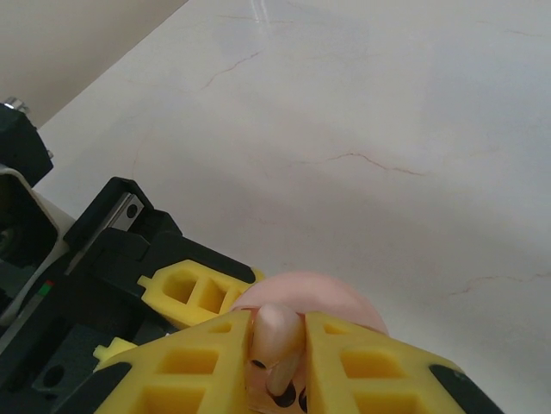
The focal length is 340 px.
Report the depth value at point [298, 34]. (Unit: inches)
Depth: 17.6 inches.
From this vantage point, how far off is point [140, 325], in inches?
5.4 inches from the camera.
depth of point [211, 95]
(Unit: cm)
About 42.9 centimetres.
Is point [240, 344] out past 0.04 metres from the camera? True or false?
True.
